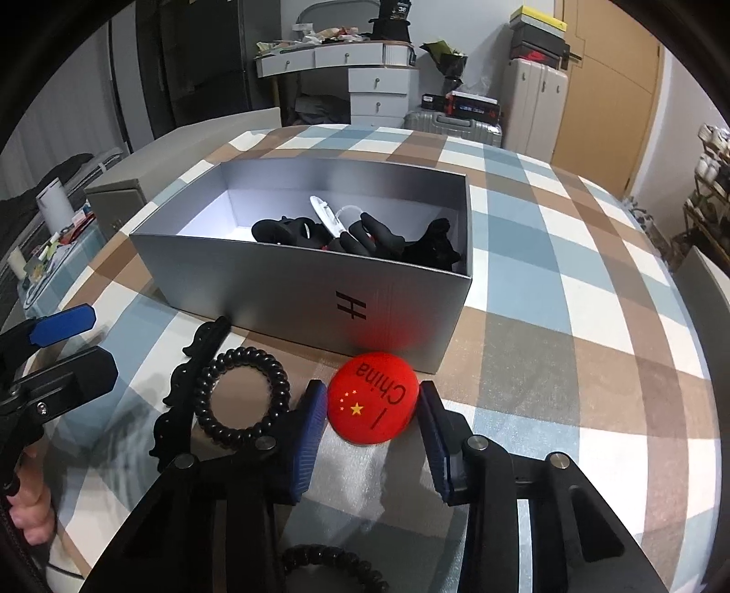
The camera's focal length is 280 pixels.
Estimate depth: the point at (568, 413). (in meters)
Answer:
roughly 0.116 m
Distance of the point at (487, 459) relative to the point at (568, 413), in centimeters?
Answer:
roughly 8.8 cm
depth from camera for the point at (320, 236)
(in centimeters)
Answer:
roughly 15.7 cm
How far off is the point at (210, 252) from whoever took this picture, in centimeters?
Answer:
roughly 10.6 cm
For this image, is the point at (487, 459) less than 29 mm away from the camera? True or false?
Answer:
false
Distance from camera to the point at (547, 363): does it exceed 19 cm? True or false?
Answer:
false
